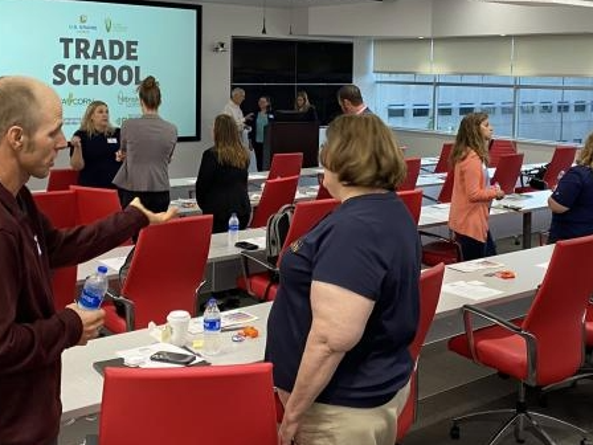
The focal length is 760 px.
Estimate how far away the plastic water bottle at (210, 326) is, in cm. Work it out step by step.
Edges: (213, 297), (210, 355)
Physical size ≈ 22.6 cm
Apparent size = √((213 − 210)² + (355 − 297)²) = 58 px
Distance = focal length × physical size / apparent size = 760 × 22.6 / 58 = 296.1 cm
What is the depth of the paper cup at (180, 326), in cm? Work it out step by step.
Edges: (179, 310), (176, 345)
Physical size ≈ 13.9 cm
Apparent size = √((179 − 176)² + (345 − 310)²) = 35 px
Distance = focal length × physical size / apparent size = 760 × 13.9 / 35 = 301.8 cm
